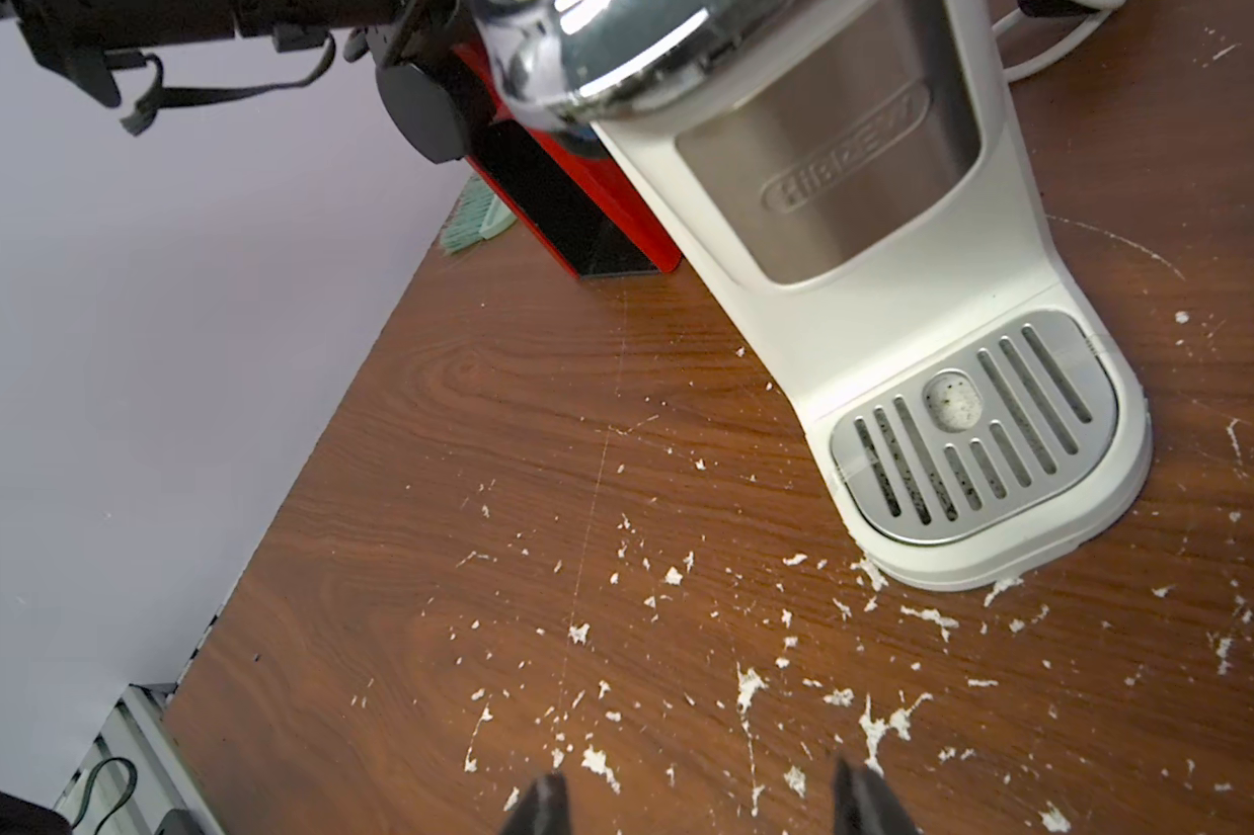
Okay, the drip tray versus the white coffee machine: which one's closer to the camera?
white coffee machine

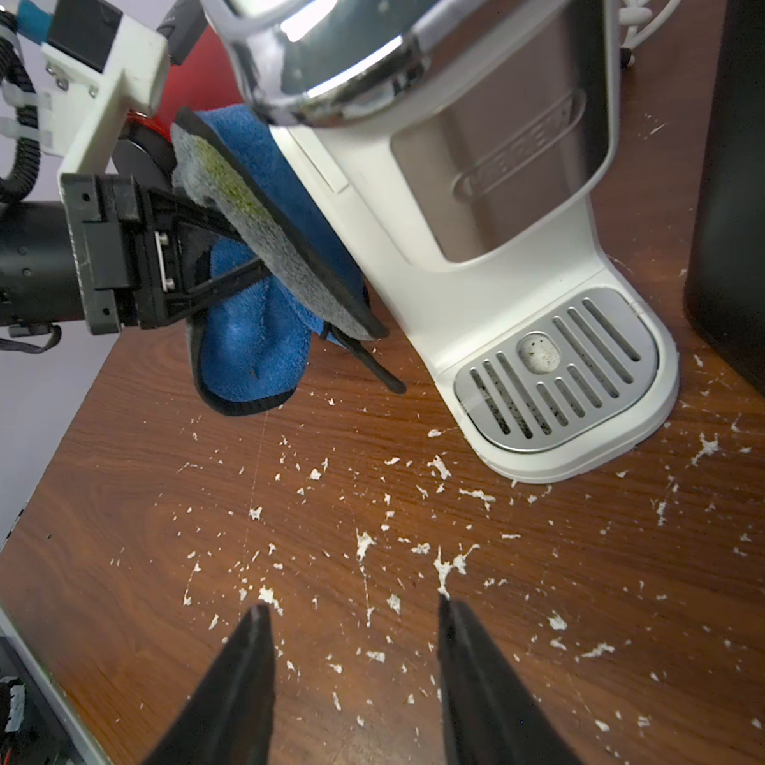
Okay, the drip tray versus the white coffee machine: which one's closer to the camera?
white coffee machine

